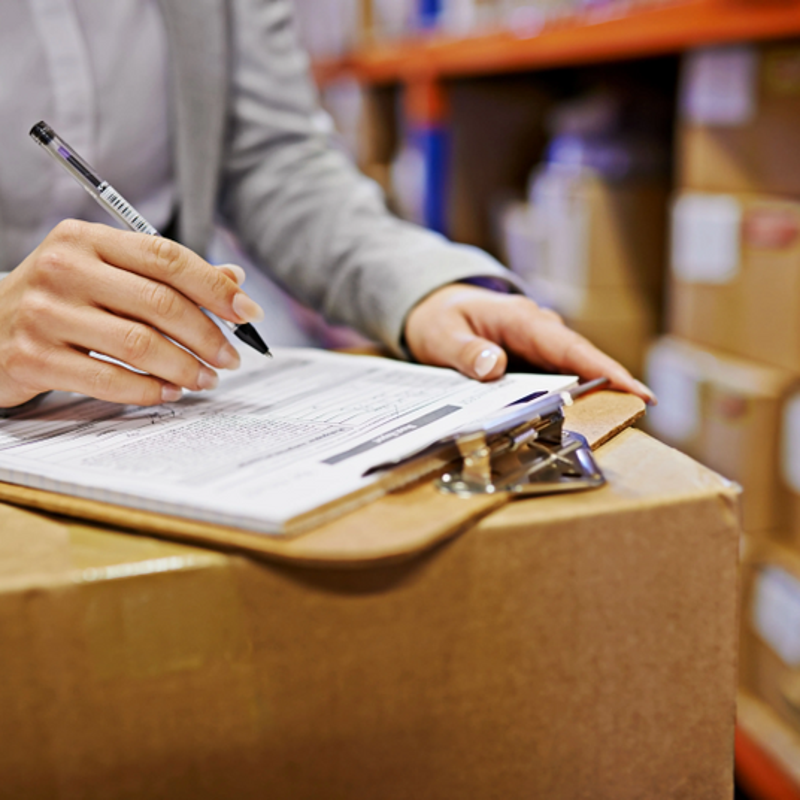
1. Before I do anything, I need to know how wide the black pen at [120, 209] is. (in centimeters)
0.8
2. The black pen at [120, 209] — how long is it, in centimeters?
14.4
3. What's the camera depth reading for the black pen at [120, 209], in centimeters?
59.2
